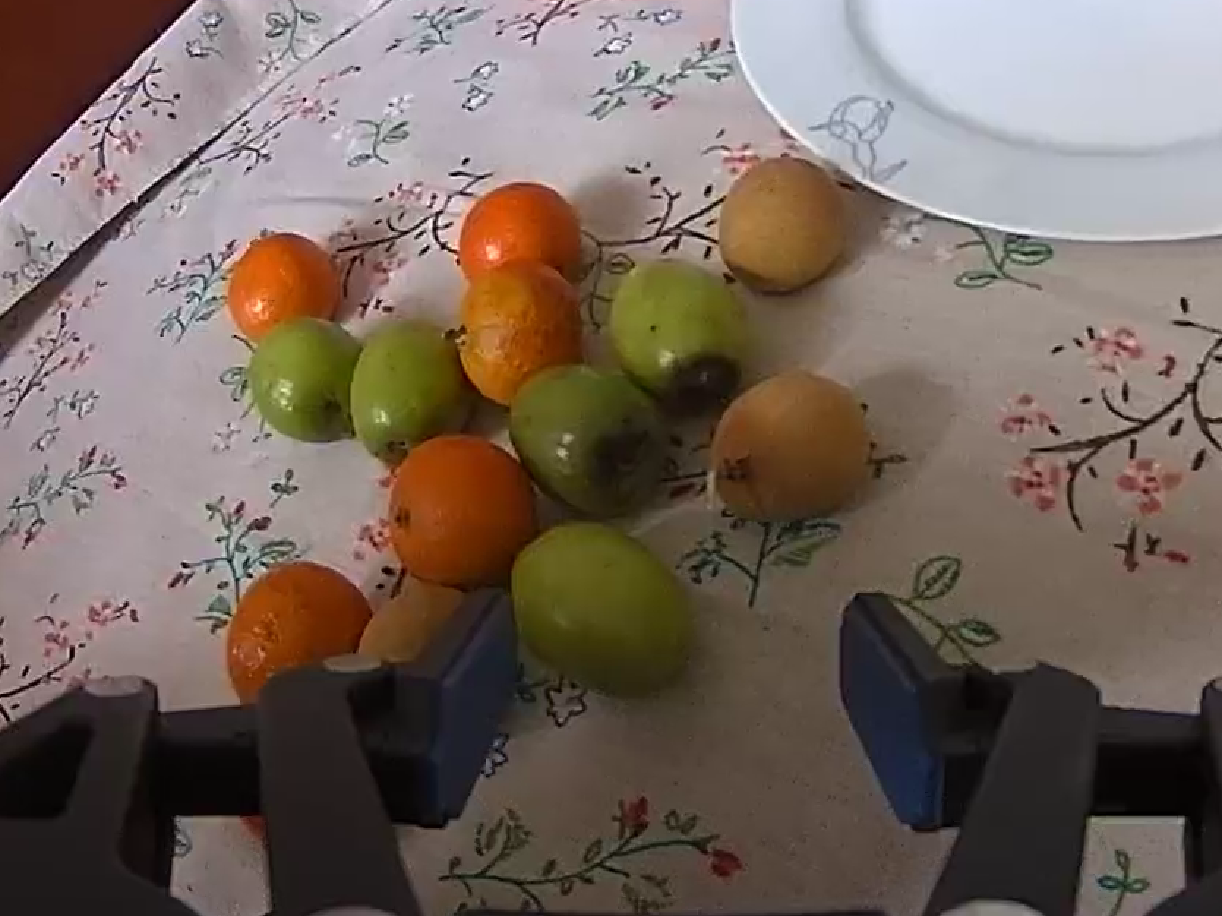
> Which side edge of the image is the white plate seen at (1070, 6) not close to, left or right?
left
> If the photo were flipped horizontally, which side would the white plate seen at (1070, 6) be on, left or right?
left
